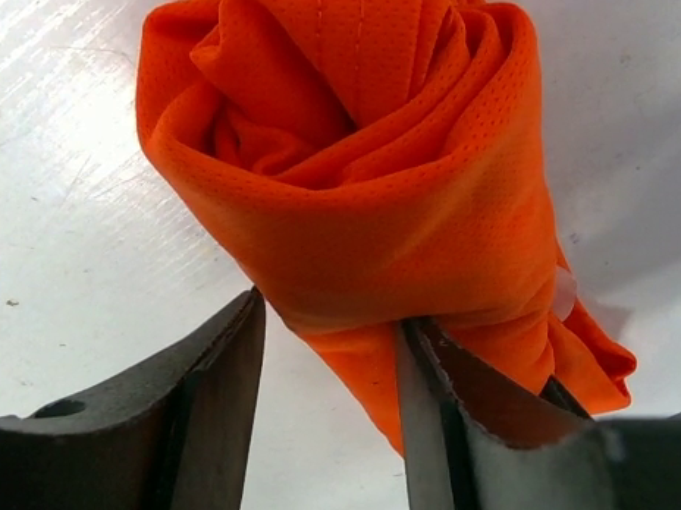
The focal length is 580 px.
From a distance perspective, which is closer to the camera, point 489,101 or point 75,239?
point 489,101

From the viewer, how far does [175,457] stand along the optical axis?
79 millimetres

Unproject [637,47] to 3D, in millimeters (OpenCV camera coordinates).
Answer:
(73, -51, 138)

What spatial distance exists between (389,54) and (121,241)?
3.78 inches

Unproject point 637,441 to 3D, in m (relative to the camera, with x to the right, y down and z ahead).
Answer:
(0.017, 0.011, 0.033)

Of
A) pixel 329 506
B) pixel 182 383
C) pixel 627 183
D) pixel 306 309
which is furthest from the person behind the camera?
pixel 329 506

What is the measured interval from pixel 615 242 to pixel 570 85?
0.071m

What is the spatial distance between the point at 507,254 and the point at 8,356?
0.512ft

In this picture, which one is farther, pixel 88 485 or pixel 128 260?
pixel 128 260

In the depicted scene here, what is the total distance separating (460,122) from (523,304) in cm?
5.3

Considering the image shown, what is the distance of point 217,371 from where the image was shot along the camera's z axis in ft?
0.331

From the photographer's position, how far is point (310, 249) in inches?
4.04

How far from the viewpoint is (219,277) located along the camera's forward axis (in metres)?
0.171

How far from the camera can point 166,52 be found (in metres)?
0.103

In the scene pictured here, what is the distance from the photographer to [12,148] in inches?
5.13

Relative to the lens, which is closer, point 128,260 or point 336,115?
point 336,115

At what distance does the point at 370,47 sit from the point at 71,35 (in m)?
0.064

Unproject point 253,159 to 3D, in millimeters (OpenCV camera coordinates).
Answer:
(-16, -18, 105)

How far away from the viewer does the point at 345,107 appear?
100 millimetres

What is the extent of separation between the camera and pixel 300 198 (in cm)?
9.4

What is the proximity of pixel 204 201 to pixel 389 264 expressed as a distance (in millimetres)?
36

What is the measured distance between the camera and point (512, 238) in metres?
0.112

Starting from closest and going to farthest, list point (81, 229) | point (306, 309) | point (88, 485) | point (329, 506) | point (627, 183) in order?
point (88, 485) → point (306, 309) → point (81, 229) → point (627, 183) → point (329, 506)
